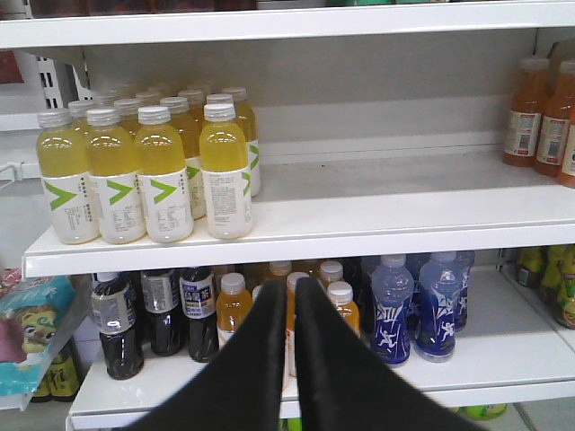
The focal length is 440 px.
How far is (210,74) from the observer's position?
33.93 inches

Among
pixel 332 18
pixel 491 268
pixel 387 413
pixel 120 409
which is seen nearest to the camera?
pixel 387 413

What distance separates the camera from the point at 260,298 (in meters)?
0.10

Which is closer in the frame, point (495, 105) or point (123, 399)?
point (123, 399)

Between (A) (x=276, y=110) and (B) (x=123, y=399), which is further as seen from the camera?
(A) (x=276, y=110)

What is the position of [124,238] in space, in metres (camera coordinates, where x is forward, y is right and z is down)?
(0.636, -0.230, 0.051)

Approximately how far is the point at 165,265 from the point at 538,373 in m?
0.67

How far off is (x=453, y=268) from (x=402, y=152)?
10.98 inches

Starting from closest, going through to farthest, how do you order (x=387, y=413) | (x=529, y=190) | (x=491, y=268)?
(x=387, y=413) → (x=529, y=190) → (x=491, y=268)

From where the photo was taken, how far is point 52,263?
628 millimetres

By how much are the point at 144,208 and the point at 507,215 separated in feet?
1.78

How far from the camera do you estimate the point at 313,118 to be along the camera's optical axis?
896 millimetres

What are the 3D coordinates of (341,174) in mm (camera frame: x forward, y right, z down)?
(873, 109, -54)

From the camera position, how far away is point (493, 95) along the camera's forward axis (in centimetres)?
89.7

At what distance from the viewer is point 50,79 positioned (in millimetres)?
874

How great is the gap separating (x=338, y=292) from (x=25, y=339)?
548mm

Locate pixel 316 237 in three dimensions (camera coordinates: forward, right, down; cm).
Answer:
(65.0, 4.5, 5.2)

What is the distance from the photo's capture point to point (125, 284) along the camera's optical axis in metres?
0.78

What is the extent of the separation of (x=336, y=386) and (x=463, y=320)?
0.90m

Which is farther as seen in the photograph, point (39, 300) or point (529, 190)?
point (39, 300)

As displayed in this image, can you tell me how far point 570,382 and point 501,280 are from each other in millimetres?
289

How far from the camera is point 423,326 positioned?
811mm

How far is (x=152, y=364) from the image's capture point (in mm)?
740
